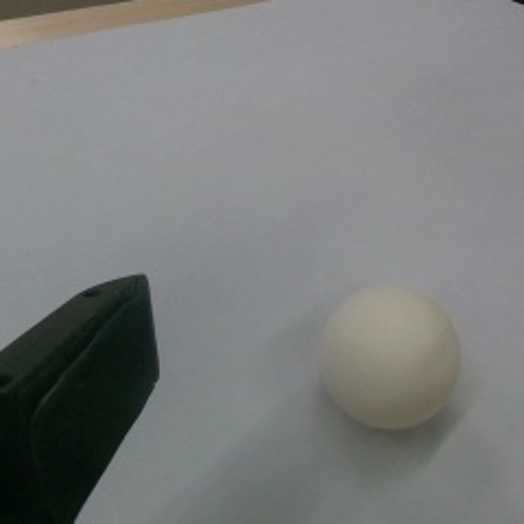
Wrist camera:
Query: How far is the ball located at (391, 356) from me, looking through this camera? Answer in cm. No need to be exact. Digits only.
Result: 12
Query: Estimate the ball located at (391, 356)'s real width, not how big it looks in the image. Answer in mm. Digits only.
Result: 38
